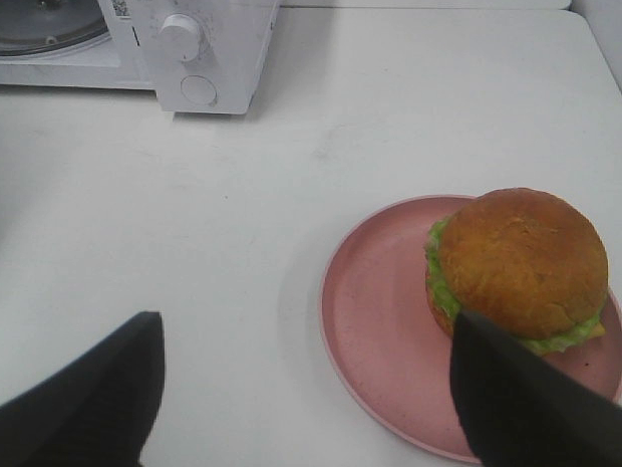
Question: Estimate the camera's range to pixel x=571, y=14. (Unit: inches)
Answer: 25.2 inches.

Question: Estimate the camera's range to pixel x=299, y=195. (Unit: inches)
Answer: 18.4 inches.

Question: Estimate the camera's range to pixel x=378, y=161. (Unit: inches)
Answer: 19.3 inches.

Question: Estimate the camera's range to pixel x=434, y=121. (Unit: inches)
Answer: 20.6 inches.

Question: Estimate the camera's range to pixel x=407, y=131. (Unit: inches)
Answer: 20.3 inches.

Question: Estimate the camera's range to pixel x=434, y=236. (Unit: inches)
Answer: 14.2 inches.

